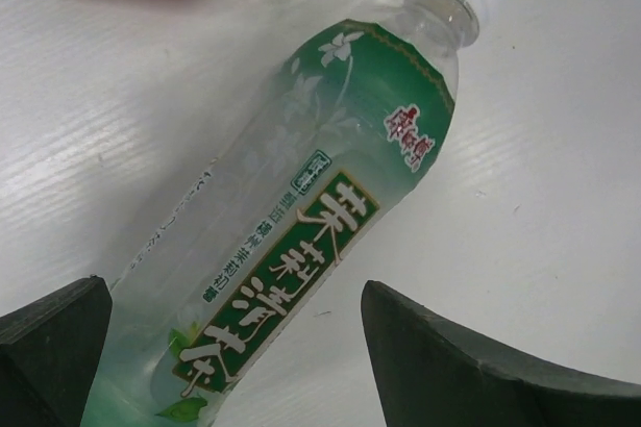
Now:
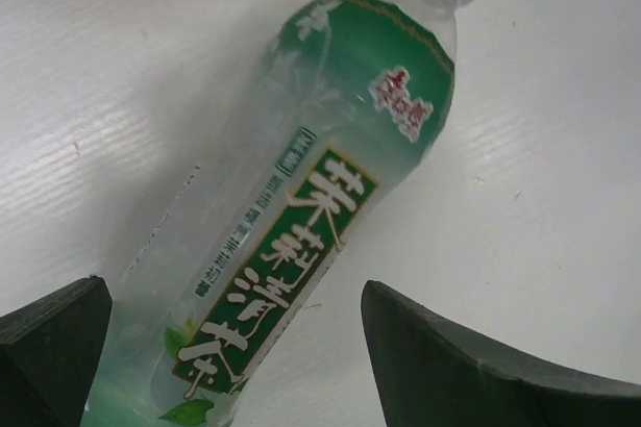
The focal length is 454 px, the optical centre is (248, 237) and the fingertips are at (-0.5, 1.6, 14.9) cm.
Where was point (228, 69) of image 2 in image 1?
[237, 87]
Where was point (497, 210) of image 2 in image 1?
[498, 222]
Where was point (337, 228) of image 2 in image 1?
[338, 245]
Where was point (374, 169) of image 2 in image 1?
[378, 194]
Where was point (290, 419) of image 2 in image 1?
[278, 417]
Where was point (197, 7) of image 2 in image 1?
[217, 29]
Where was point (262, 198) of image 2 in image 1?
[275, 213]
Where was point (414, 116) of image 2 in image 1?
[419, 149]
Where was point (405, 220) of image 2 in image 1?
[408, 231]
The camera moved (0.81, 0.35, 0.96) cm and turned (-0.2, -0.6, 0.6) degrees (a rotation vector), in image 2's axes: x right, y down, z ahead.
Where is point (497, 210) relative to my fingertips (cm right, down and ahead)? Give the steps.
Same point in image 1: (498, 222)
Lens distortion: small
Corrected for the turn = (498, 222) rotated by (0.2, 0.6, -0.6) degrees = (504, 218)
Shift in y = 218 − 210 = 8 px, too small to triangulate
Depth by eye ≈ 21.3 cm
Right of the camera = (x − centre x) × depth / focal length = (497 − 248) × 21.3 / 454 = 11.7 cm
Down from the camera = (y − centre y) × depth / focal length = (210 − 237) × 21.3 / 454 = -1.3 cm
From the fingertips = (right, down, depth) − fingertips = (11.7, -1.3, 21.3) − (-0.5, 1.6, 14.9) = (12.2, -2.9, 6.4) cm
Would the fingertips close on that exact spot? no
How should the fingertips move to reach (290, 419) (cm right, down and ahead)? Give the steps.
Same point in image 1: (278, 417)
Lens distortion: small
Corrected for the turn = (278, 417) rotated by (0.2, 0.6, -0.6) degrees = (285, 415)
Shift in x = 285 − 290 = -5 px, too small to triangulate
Depth by eye ≈ 22.4 cm
Right of the camera = (x − centre x) × depth / focal length = (290 − 248) × 22.4 / 454 = 2.1 cm
Down from the camera = (y − centre y) × depth / focal length = (419 − 237) × 22.4 / 454 = 9.0 cm
From the fingertips = (right, down, depth) − fingertips = (2.1, 9.0, 22.4) − (-0.5, 1.6, 14.9) = (2.6, 7.4, 7.5) cm
Would the fingertips close on that exact spot? no
